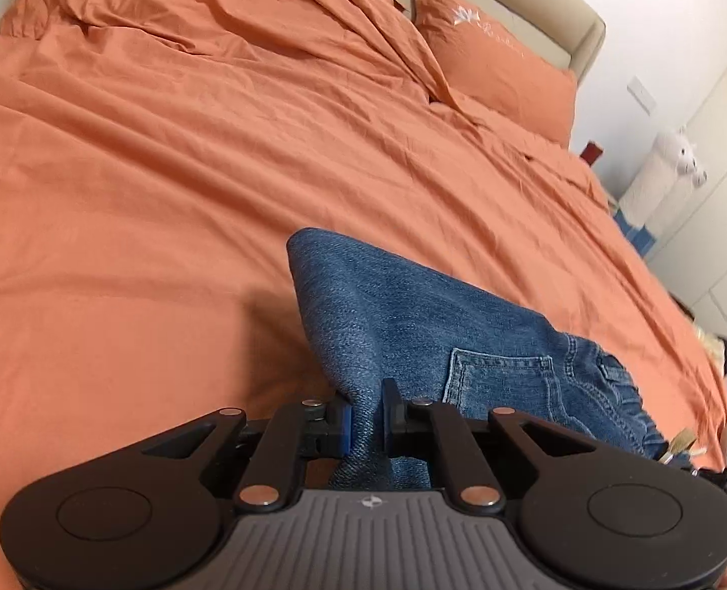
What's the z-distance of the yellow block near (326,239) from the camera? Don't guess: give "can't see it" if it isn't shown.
can't see it
Of the headboard and the spot at pixel (652,71), which lies nearer to the camera? Don't guess: give "can't see it" if it isn't shown.
The headboard
Find an orange duvet. Give the pixel, then the depth in millimeters. Don't guess: give "can't see it" if it isn't shown.
(167,161), 276 millimetres
